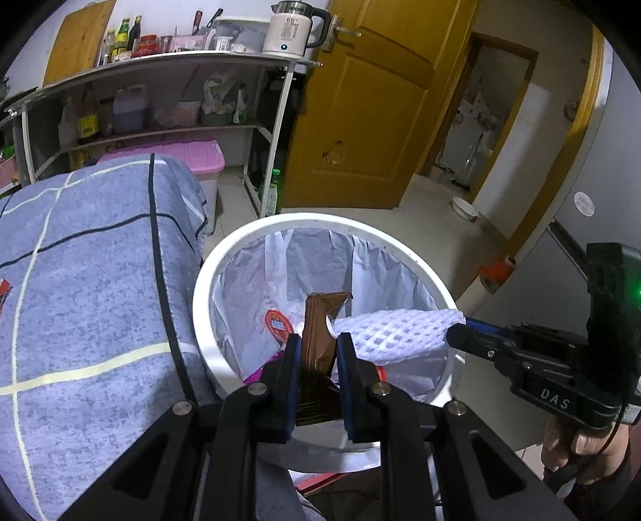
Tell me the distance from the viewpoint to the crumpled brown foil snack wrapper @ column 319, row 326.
11.7 cm
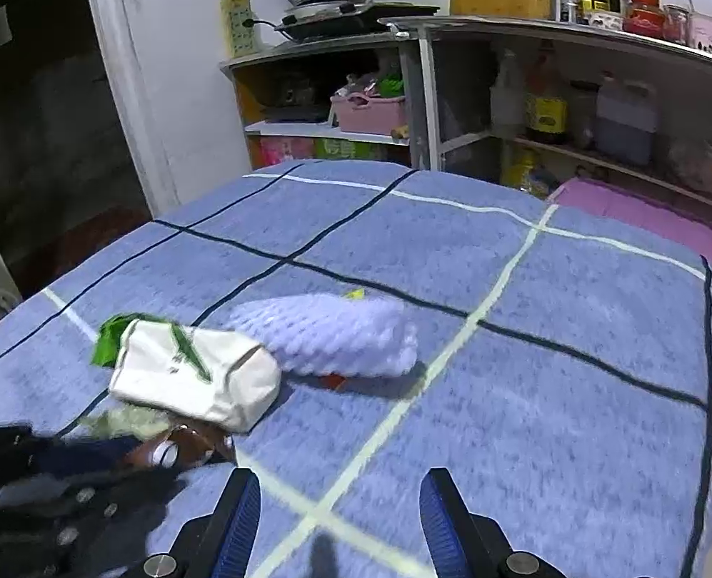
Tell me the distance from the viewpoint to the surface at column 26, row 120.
224.2 cm
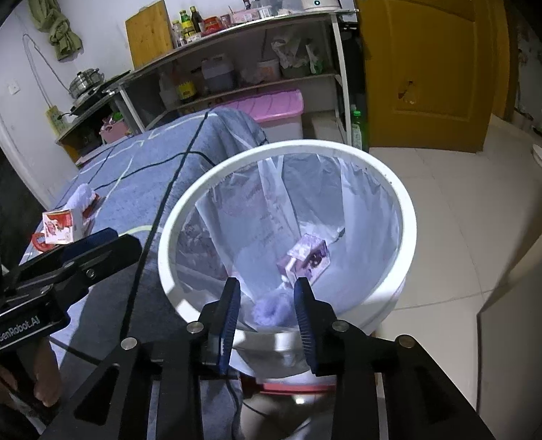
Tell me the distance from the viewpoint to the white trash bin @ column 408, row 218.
15.6 cm
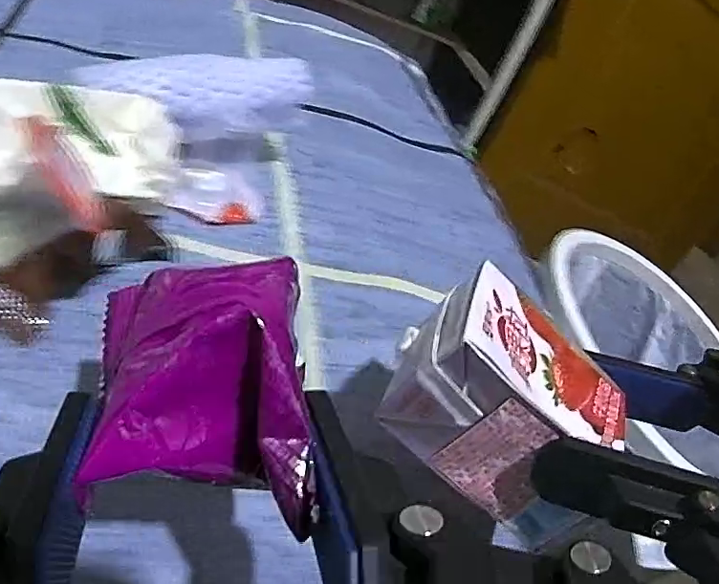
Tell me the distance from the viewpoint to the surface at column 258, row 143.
30.3 cm
